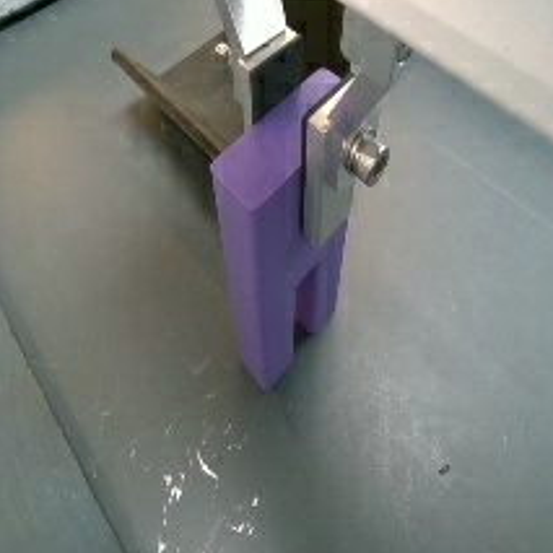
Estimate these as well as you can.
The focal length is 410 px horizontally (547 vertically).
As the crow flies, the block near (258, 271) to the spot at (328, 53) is 16 cm.
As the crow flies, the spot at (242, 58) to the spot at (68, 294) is 16 cm.
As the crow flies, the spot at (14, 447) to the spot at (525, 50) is 19 cm.
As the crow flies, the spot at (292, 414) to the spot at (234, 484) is 3 cm.
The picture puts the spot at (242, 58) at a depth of 13 cm.
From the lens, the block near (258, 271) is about 14 cm away.
